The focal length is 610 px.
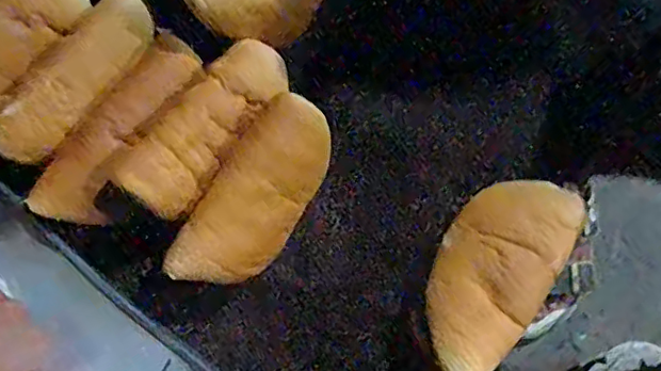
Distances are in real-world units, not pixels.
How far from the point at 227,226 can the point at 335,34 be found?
0.552 feet

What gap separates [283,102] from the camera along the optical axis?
41.6cm

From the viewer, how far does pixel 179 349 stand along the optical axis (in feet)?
1.406

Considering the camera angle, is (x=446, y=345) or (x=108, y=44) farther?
(x=108, y=44)

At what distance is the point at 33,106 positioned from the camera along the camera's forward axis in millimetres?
418

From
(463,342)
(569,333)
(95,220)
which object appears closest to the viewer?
(463,342)

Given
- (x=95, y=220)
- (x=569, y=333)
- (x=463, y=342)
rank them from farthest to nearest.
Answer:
(x=569, y=333), (x=95, y=220), (x=463, y=342)

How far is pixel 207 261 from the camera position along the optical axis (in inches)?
15.60

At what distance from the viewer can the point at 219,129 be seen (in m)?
0.411

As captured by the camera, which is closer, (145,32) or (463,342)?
(463,342)

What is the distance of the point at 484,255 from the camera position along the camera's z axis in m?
0.388

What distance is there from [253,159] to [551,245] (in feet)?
0.671

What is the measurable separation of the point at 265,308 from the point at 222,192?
0.323ft

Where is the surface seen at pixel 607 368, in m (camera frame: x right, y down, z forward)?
(0.254, 0.168, 0.556)

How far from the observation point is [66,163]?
404 mm

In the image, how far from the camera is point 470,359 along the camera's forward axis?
1.217ft

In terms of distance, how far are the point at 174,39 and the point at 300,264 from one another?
0.185 metres

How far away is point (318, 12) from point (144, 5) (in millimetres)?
125

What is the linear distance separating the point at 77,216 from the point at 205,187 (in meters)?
0.088

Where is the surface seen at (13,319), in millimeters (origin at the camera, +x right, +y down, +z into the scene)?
(-192, 81, 367)

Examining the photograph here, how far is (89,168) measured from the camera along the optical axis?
1.332ft

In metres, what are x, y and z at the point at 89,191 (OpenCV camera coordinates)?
(-0.162, 0.004, 0.406)

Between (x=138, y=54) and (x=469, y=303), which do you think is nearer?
(x=469, y=303)
